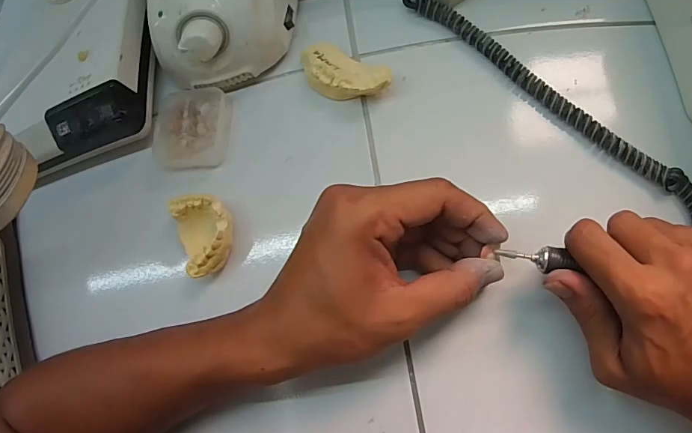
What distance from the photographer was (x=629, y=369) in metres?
0.197

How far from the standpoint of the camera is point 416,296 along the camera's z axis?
22.6cm

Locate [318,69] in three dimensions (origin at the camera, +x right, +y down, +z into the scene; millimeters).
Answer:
(-21, -99, 301)

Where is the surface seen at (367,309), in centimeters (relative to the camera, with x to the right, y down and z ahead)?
(1.0, 4.4, 21.7)

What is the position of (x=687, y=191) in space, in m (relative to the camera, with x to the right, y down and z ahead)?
(0.228, -0.021, 0.247)

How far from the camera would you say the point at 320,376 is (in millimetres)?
280

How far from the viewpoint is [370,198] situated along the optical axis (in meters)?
0.218

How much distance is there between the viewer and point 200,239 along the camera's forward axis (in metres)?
0.306

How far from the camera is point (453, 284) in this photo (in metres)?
0.230

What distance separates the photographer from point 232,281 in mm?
306

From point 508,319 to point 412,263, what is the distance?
0.071m

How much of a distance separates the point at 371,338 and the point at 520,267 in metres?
0.112

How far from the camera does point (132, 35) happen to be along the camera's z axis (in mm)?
303

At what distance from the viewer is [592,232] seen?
214 mm
